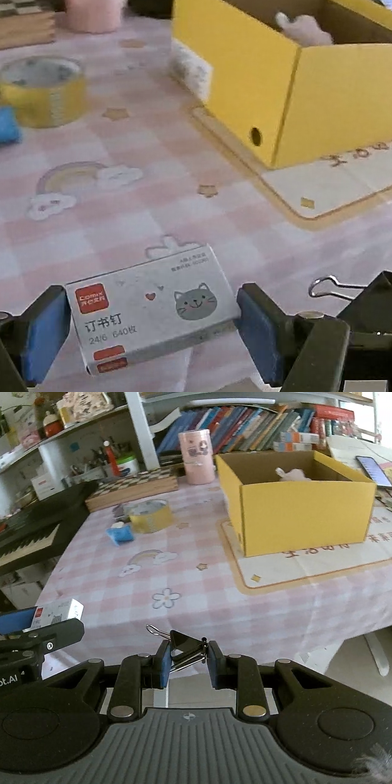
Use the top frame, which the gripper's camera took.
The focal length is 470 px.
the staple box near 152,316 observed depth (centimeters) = 13.9
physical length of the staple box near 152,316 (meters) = 0.051
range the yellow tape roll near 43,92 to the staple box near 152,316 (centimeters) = 32.2
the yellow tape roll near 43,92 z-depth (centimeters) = 41.8
